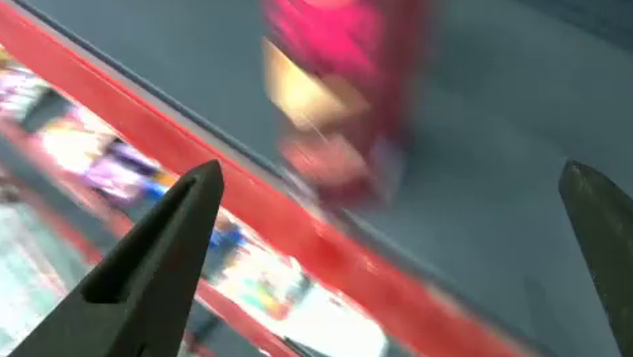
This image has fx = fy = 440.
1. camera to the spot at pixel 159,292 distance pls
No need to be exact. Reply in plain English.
The range from the camera to the spot at pixel 159,292 is 9 centimeters.
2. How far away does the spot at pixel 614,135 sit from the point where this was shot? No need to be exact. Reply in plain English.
The spot at pixel 614,135 lies at roughly 30 centimeters from the camera.
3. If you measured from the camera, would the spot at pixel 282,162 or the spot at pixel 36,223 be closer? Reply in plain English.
Of the spot at pixel 282,162 and the spot at pixel 36,223, nearest the camera position is the spot at pixel 282,162.
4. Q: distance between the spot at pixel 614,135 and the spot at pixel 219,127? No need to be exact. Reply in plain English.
Between the spot at pixel 614,135 and the spot at pixel 219,127, the distance is 27 centimeters.
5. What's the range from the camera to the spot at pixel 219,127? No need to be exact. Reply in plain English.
Looking through the camera, the spot at pixel 219,127 is about 29 centimeters away.
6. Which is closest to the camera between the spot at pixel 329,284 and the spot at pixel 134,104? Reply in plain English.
Looking at the spot at pixel 329,284 and the spot at pixel 134,104, the camera sits closer to the spot at pixel 329,284.
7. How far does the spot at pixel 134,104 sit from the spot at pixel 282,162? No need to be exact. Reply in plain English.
The Euclidean distance from the spot at pixel 282,162 to the spot at pixel 134,104 measures 12 centimeters.
